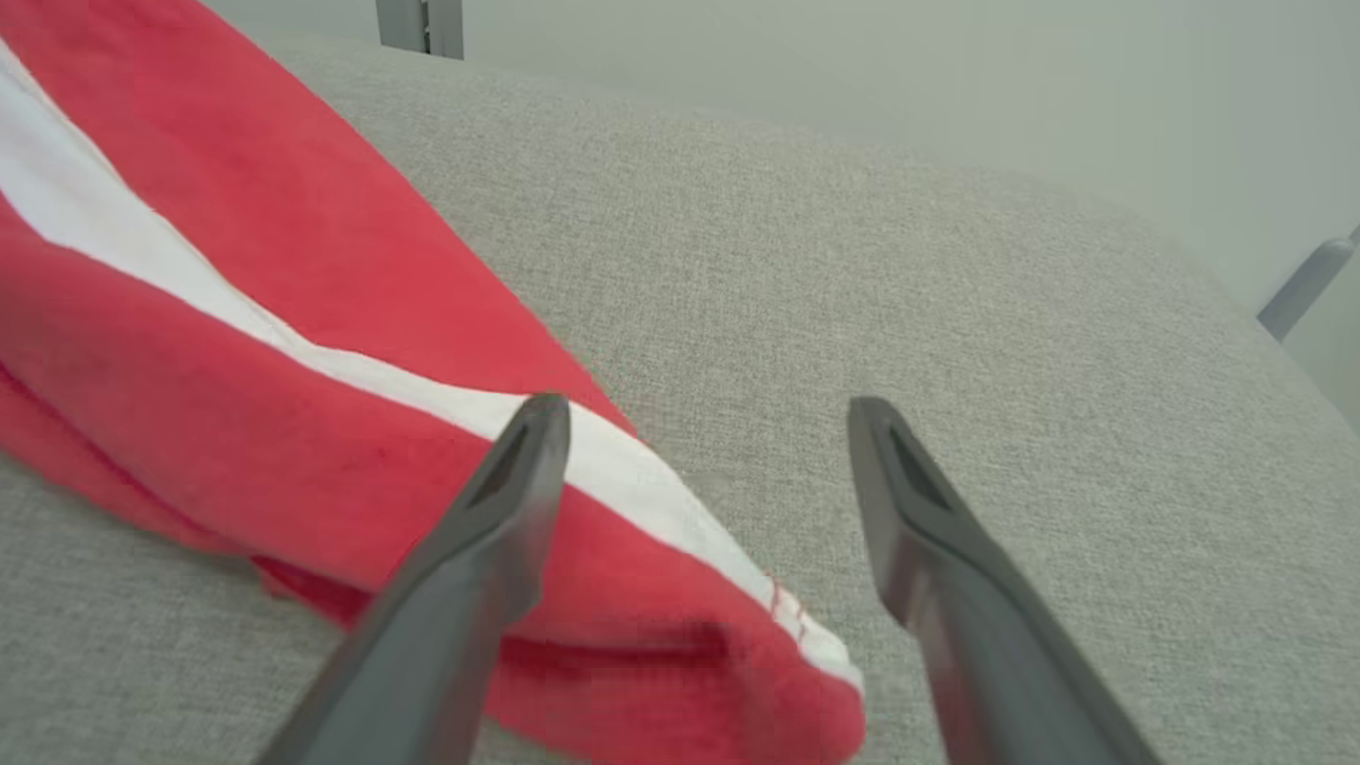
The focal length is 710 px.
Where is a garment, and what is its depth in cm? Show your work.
Location: (199, 218)
Endpoints: (182, 544), (410, 185)
Size in the image = √((410 - 182)² + (544 - 185)²) = 425 px
Actual size ≈ 11.4 cm
Depth = focal length × actual size / size in the image = 710 × 11.4 / 425 = 19.0 cm
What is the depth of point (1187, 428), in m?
0.246
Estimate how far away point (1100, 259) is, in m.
0.331
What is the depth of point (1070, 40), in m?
0.625
